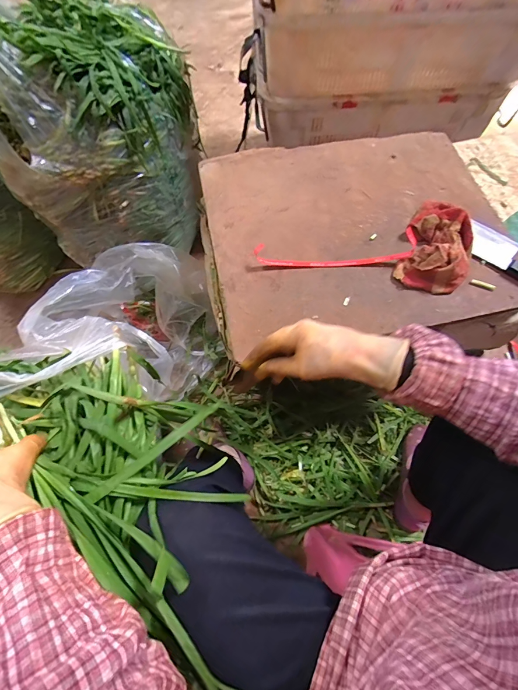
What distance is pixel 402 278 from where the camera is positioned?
54.4 cm

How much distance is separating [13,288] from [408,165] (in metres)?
1.06

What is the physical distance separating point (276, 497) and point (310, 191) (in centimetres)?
67.2

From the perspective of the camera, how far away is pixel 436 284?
1.744 ft

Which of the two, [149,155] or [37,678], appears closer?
[37,678]

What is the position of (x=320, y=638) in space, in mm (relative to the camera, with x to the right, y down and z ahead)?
(67, 318, 351)

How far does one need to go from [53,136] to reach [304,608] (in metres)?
0.78

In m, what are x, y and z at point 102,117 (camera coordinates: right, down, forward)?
(-0.272, -0.396, 0.564)

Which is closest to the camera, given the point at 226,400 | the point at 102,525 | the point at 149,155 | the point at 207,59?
the point at 102,525

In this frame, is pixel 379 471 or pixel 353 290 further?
pixel 379 471

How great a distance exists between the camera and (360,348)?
373mm

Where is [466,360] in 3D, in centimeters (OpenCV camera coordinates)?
(22.5, 1.7, 35.2)

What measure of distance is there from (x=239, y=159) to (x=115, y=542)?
704 millimetres

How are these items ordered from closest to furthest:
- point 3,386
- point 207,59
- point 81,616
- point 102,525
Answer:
point 81,616 < point 102,525 < point 3,386 < point 207,59

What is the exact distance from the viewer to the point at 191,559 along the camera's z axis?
329 millimetres

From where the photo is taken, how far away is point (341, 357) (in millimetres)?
371

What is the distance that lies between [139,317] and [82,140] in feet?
1.42

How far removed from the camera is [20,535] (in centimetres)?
25.6

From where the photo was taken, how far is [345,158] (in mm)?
663

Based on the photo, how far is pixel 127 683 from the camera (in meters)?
0.22

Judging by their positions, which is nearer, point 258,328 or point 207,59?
point 258,328

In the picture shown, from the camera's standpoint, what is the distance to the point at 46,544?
266 millimetres

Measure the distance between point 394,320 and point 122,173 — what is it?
59.4 centimetres
